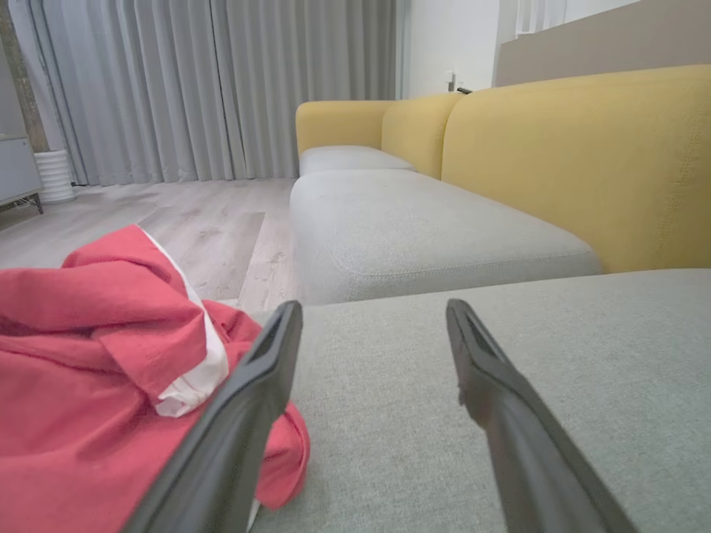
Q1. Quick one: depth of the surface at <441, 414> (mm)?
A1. ~245 mm

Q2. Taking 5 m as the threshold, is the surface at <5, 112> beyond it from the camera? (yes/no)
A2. No

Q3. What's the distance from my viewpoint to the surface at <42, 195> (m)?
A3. ~2.584 m

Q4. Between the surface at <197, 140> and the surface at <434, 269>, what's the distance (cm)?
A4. ~338.1 cm

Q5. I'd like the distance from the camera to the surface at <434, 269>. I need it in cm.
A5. ~62.0 cm

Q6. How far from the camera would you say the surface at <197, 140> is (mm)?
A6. ~3385 mm

